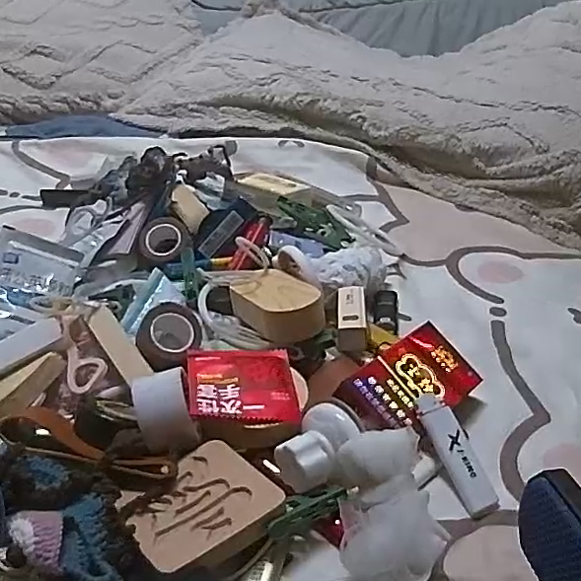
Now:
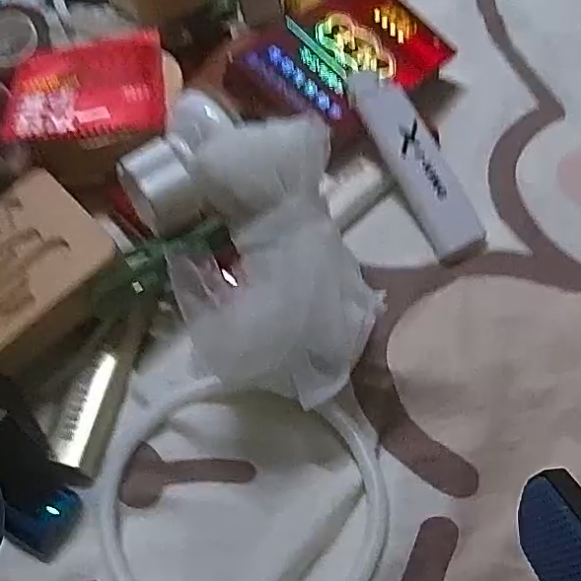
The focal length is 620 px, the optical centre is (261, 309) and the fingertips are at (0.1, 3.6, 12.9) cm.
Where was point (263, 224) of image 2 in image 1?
[380, 490]
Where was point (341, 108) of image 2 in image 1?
[411, 419]
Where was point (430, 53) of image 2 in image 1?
[465, 380]
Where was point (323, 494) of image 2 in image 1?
out of view
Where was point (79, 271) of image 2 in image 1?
[261, 510]
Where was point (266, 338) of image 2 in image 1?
[386, 555]
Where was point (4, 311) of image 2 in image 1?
[207, 528]
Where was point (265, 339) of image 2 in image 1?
[385, 555]
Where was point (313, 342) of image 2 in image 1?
[411, 558]
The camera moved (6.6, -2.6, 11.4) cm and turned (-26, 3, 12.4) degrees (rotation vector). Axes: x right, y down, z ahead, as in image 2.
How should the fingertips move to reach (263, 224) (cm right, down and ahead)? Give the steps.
In image 1: (380, 490)
Lens distortion: too large to triangulate
Depth by eye ≈ 15.6 cm
Right of the camera = (x - centre x) × depth / focal length = (263 - 261) × 15.6 / 620 = 0.1 cm
Down from the camera = (y - centre y) × depth / focal length = (224 - 309) × 15.6 / 620 = -2.1 cm
Offset = (right, down, depth) - fingertips = (0.1, -2.1, 15.6) - (0.1, 3.6, 12.9) = (0.0, -5.7, 2.7) cm
Is that point where the fingertips would close? no
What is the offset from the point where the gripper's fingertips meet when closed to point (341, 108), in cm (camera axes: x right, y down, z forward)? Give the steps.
In image 1: (411, 419)
Lens distortion: too large to triangulate
Depth by eye ≈ 20.5 cm
Right of the camera ≈ 2.8 cm
Down from the camera ≈ -6.9 cm
Offset = (right, down, depth) - fingertips = (2.8, -6.9, 20.5) - (0.1, 3.6, 12.9) = (2.7, -10.5, 7.6) cm
Is that point where the fingertips would close? no
